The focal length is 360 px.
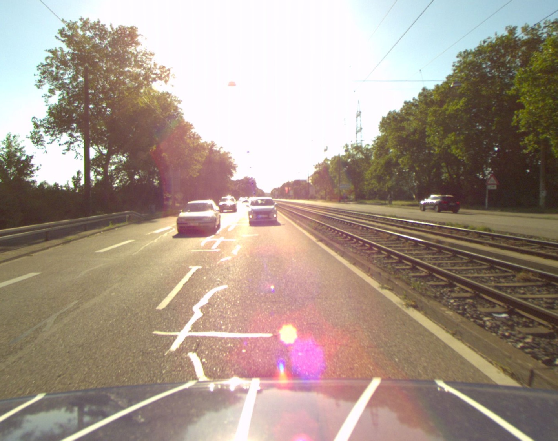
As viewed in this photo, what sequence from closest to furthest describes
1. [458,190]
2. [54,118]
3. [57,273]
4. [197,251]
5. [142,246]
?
[57,273] → [197,251] → [142,246] → [54,118] → [458,190]

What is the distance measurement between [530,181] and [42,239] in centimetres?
3785

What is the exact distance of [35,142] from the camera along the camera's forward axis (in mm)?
28173

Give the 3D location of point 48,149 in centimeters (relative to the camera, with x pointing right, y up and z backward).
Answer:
(-2029, 621, -2973)

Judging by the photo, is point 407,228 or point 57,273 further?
point 407,228

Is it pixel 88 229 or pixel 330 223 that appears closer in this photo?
pixel 88 229

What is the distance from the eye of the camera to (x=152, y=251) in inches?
442

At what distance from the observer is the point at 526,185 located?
3408 centimetres

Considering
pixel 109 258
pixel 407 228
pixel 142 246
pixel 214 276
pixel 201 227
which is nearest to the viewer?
pixel 214 276

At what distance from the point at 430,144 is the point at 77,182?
4093 centimetres

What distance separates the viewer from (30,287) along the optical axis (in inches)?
270

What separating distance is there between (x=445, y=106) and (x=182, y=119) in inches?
1468

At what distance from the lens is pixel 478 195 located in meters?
43.9

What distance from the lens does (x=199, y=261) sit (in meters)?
9.33

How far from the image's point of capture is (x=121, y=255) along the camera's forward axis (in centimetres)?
1060

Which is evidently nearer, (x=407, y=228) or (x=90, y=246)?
(x=90, y=246)

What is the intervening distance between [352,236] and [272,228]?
5.13 metres

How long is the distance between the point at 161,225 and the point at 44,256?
35.9 feet

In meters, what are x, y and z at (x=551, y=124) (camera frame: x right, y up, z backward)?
(19.15, 6.91, -26.35)

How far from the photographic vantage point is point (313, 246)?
11868 millimetres

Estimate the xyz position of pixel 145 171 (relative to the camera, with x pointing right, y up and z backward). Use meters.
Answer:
(-23.17, 8.44, -59.49)

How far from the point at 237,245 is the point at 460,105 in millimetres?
33793

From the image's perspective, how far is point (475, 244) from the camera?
12.3 meters
